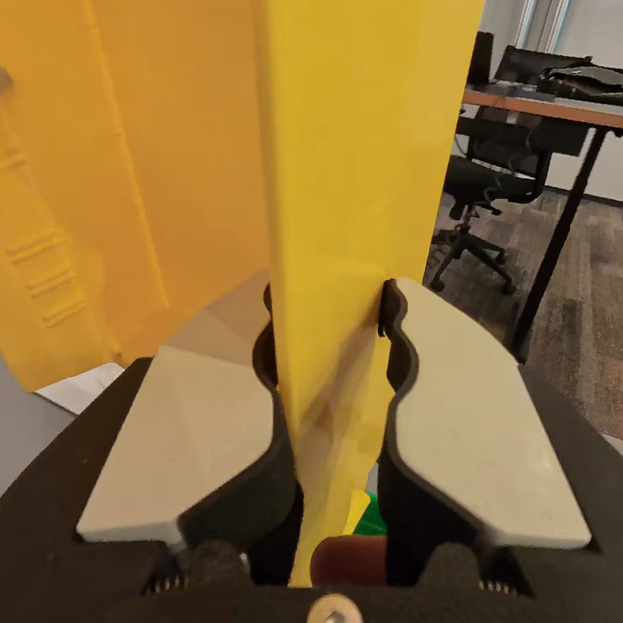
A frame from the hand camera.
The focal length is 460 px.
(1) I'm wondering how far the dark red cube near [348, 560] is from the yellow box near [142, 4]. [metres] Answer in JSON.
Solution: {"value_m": 0.211}
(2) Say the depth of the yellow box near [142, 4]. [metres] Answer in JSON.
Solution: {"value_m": 0.180}
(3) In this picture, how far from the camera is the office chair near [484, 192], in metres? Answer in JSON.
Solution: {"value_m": 2.095}
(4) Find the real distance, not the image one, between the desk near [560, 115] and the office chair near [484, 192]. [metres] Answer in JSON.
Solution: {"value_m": 0.810}
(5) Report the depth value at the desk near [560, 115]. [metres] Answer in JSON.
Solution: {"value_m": 1.291}
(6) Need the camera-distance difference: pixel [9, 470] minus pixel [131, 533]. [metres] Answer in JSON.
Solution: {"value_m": 0.386}
